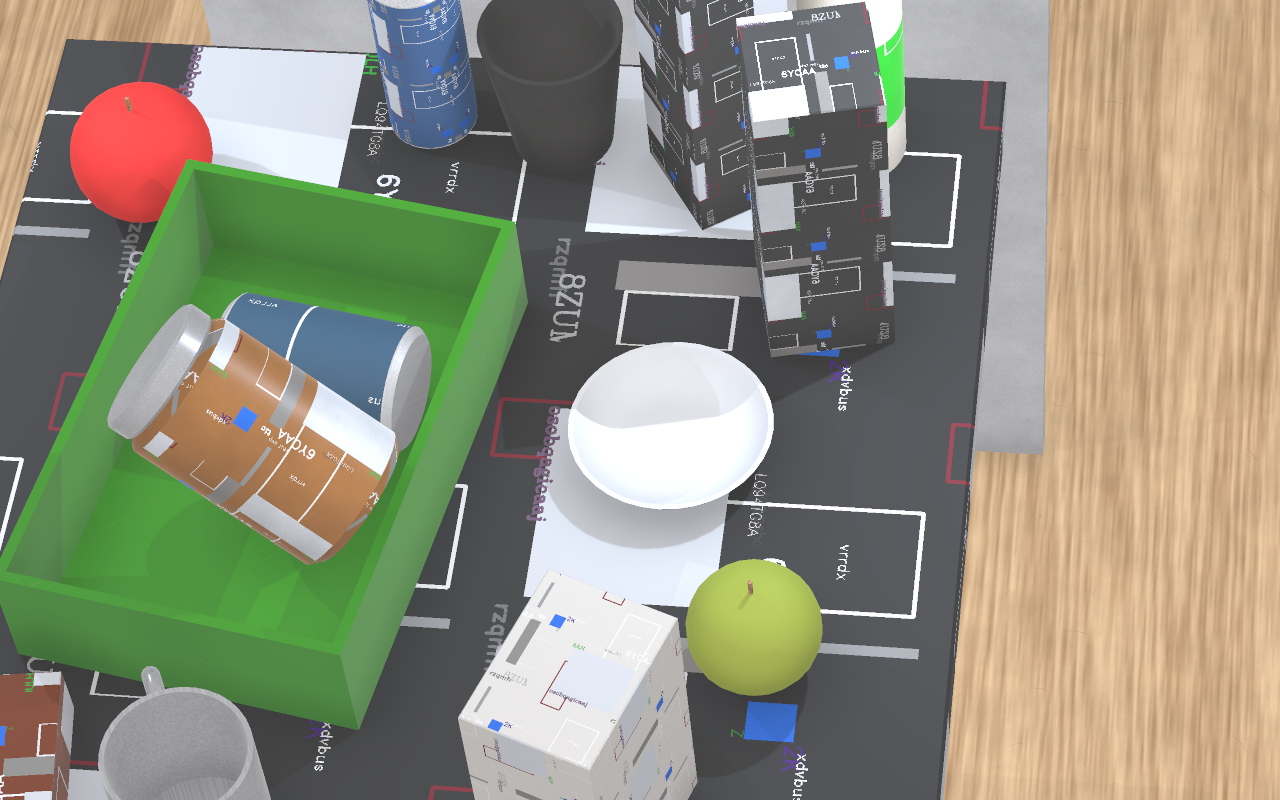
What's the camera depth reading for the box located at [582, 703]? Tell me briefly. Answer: About 1.96 metres from the camera.
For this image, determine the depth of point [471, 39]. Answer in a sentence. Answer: I'd say 2.84 metres.
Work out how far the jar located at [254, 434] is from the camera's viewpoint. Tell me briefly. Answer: Somewhere near 2.08 metres.
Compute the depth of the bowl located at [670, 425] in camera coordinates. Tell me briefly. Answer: 2.25 metres, roughly.
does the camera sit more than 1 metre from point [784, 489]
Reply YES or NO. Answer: YES
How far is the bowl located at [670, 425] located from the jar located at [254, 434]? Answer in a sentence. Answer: They're about 0.28 metres apart.
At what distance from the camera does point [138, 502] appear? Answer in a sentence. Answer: It's about 2.25 metres away.
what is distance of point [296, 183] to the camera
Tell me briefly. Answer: About 2.29 metres from the camera.
